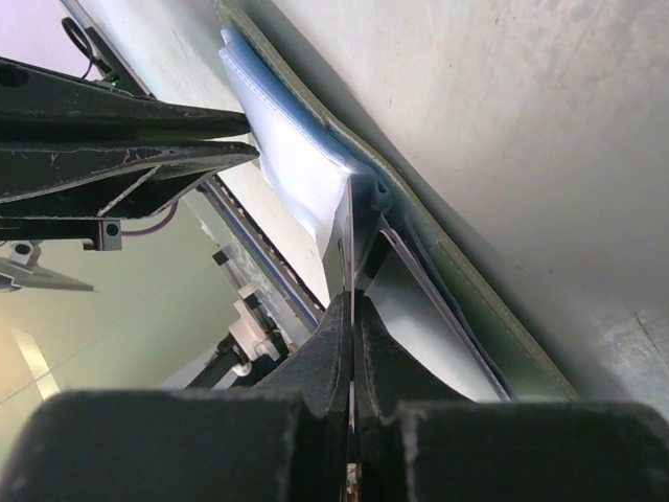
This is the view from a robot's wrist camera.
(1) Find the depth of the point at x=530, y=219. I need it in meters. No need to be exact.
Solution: 0.08 m
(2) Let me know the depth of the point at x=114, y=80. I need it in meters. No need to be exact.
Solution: 0.51 m
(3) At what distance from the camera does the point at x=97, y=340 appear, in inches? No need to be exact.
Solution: 66 in
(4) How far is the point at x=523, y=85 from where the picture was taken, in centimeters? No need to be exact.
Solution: 7 cm
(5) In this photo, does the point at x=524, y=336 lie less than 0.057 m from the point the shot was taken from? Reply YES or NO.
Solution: NO
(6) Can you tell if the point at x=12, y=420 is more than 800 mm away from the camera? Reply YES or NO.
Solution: YES
